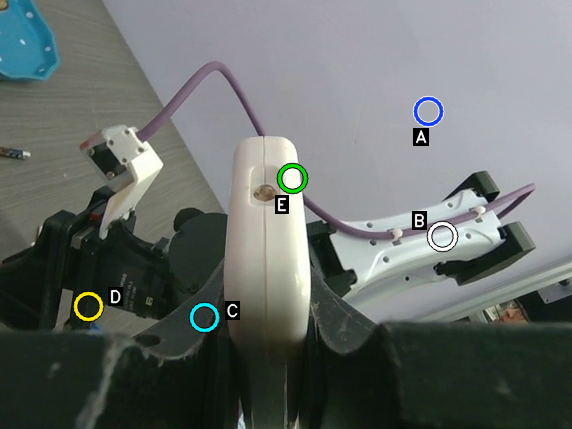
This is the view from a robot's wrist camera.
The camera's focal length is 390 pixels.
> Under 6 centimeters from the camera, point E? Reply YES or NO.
NO
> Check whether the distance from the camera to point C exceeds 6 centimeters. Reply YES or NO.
YES
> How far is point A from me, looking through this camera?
76.6 centimeters
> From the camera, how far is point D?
27.7 centimeters
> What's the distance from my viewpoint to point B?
35.8 centimeters
